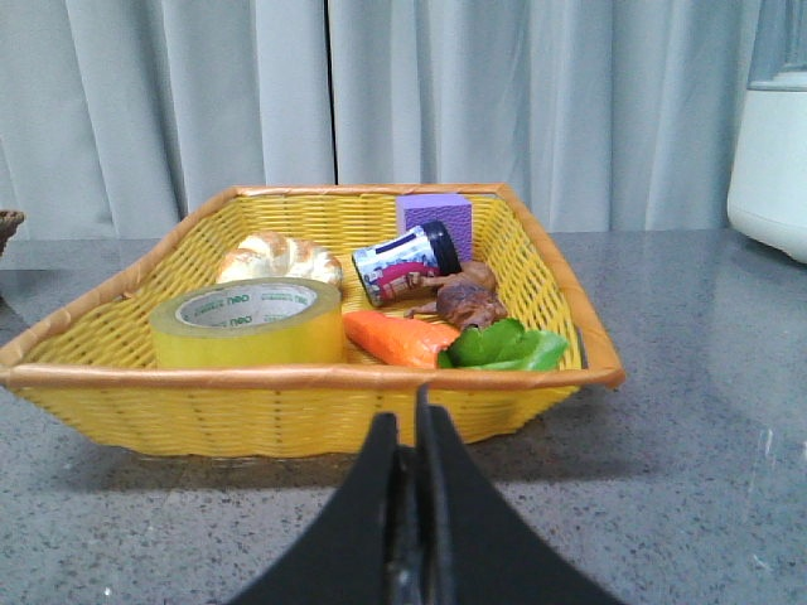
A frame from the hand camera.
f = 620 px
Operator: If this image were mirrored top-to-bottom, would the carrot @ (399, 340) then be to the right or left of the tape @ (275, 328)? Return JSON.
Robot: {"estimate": "right"}
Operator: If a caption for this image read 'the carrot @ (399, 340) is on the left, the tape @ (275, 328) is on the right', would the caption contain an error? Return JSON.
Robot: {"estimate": "yes"}
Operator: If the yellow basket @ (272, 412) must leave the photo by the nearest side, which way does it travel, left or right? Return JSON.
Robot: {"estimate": "left"}
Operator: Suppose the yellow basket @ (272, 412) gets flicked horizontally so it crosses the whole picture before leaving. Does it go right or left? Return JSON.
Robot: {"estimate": "right"}
